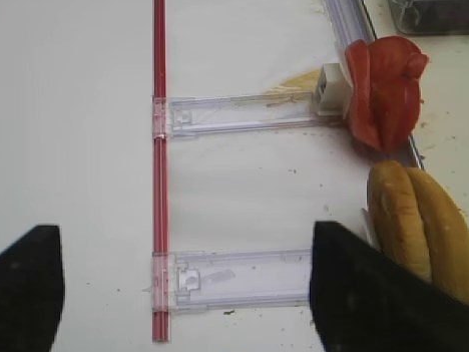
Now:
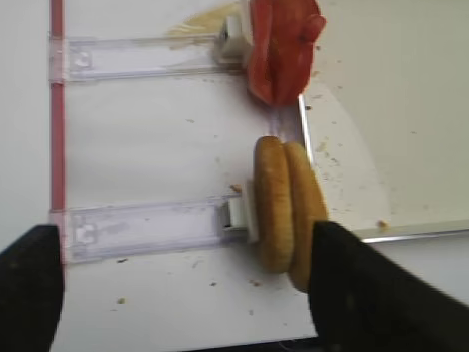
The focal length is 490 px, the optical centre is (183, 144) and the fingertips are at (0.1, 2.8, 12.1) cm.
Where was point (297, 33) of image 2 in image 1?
[398, 72]
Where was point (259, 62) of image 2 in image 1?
[361, 103]
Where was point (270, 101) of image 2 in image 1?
[377, 145]
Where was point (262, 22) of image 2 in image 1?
[360, 64]
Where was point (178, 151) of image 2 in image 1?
[282, 199]
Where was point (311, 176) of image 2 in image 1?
[440, 188]
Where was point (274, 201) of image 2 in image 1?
[400, 214]
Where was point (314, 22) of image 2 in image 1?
[415, 60]
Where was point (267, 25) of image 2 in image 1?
[366, 67]
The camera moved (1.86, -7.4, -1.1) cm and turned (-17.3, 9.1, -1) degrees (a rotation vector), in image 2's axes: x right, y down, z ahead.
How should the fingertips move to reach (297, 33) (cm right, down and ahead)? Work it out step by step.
Match in image 1: (398, 72)
Lens distortion: small
With the camera's turn undone = (398, 72) rotated by (17.3, -9.1, 1) degrees = (328, -79)
Disparity in y = -79 - 33 = -112 px
Pixels from centre = -79 - 144 = -223 px
Depth = (focal length × move down - pixels from centre × move ahead) / disparity = (490 × (-7.4) - (-223) × (-1.1)) / (-112) = (-3626 - 245.3) / (-112) = -3871.3 / (-112) = 34.6 cm
Right of the camera = (x - centre x) × depth / focal length = (297 - 183) × 34.6 / 490 = 8.0 cm
Down from the camera = (y - centre y) × depth / focal length = (33 - 144) × 34.6 / 490 = -7.8 cm
Offset = (right, down, depth) - fingertips = (8.0, -7.8, 34.6) - (0.1, 2.8, 12.1) = (7.9, -10.6, 22.5) cm
If I closed now, would that point be between the fingertips? no
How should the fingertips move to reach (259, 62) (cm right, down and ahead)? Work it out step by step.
Match in image 1: (361, 103)
Lens distortion: small
With the camera's turn undone = (361, 103) rotated by (17.3, -9.1, 1) degrees = (288, -47)
Disparity in y = -47 - 62 = -109 px
Pixels from centre = -47 - 144 = -191 px
Depth = (focal length × move down - pixels from centre × move ahead) / disparity = (490 × (-7.4) - (-191) × (-1.1)) / (-109) = (-3626 - 210.1) / (-109) = -3836.1 / (-109) = 35.2 cm
Right of the camera = (x - centre x) × depth / focal length = (259 - 183) × 35.2 / 490 = 5.5 cm
Down from the camera = (y - centre y) × depth / focal length = (62 - 144) × 35.2 / 490 = -5.9 cm
Offset = (right, down, depth) - fingertips = (5.5, -5.9, 35.2) - (0.1, 2.8, 12.1) = (5.4, -8.7, 23.1) cm
If I closed now, would that point be between the fingertips? no
